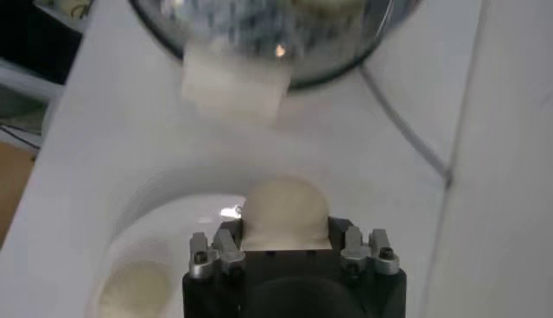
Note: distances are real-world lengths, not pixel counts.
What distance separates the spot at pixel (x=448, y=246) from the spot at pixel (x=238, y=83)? 425 mm
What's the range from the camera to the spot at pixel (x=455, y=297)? 419 mm
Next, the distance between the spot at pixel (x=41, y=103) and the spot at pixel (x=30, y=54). 280 mm
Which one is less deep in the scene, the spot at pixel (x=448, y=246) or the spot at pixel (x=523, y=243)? the spot at pixel (x=523, y=243)
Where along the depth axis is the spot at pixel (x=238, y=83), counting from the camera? 226 mm
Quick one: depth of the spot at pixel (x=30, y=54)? 749 mm
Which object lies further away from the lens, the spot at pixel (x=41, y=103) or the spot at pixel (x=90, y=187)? the spot at pixel (x=41, y=103)
